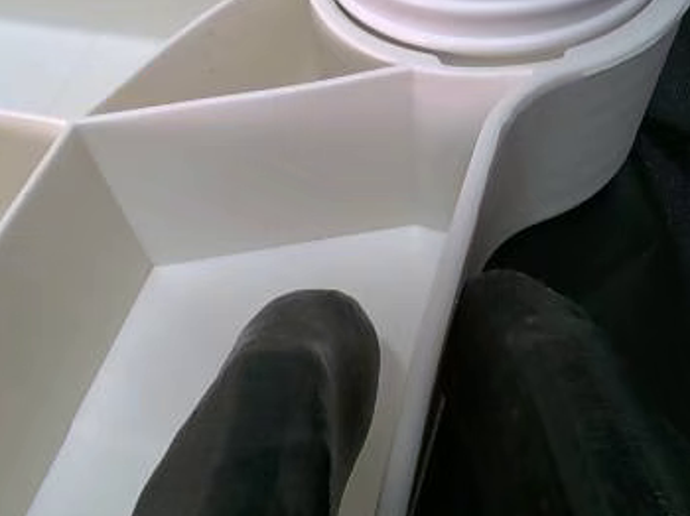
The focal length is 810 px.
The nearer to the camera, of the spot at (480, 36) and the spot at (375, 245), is the spot at (480, 36).
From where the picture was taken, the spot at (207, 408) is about 71 millimeters away.
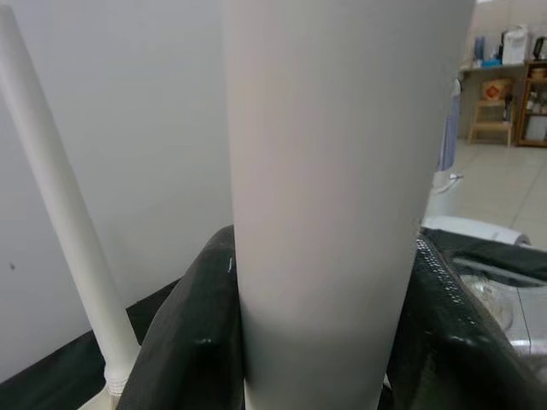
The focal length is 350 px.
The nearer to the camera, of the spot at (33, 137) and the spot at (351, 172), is the spot at (351, 172).
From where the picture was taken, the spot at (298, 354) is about 61 millimeters away.
